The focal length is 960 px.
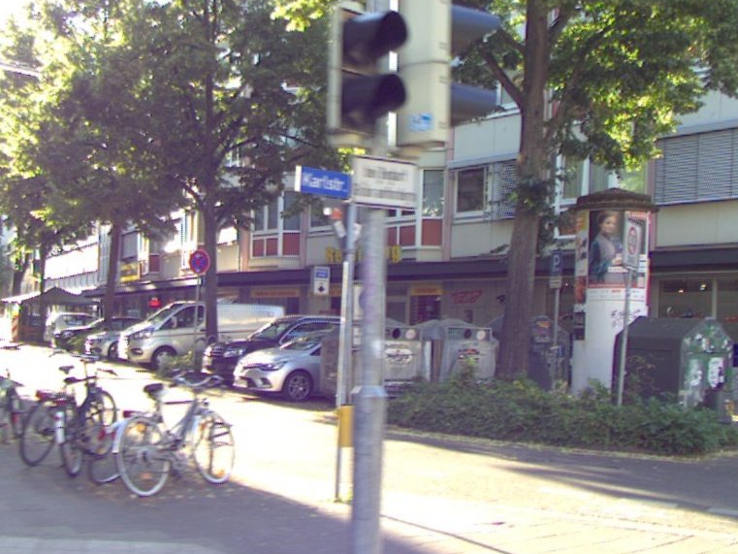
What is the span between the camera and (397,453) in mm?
11272

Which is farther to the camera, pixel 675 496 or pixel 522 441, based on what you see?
pixel 522 441

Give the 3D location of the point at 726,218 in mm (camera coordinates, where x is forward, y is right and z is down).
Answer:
(25191, 8538, -1288)

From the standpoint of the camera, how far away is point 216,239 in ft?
82.1

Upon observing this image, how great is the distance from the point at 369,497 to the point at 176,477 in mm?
1731

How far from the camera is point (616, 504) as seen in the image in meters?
8.71

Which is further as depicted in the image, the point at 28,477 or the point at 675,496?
the point at 675,496

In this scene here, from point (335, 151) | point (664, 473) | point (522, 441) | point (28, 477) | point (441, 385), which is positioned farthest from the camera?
point (335, 151)

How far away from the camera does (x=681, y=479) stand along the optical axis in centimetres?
1042

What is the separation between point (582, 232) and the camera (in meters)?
19.7

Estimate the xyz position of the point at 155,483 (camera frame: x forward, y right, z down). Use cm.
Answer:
(797, -182, 170)

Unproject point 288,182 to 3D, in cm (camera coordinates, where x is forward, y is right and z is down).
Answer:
(3579, -304, -332)

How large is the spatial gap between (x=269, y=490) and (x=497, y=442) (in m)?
5.44

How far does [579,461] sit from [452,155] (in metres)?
20.0

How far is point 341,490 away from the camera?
832 cm

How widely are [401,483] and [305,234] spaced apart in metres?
26.7

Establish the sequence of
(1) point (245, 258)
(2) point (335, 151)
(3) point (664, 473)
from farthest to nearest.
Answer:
(1) point (245, 258) > (2) point (335, 151) > (3) point (664, 473)

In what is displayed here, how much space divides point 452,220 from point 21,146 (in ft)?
45.6

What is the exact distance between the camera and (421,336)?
1736cm

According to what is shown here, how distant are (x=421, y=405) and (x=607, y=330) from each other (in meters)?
5.70

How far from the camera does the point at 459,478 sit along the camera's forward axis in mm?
9617

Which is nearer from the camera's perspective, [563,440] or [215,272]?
[563,440]

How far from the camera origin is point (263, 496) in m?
7.93
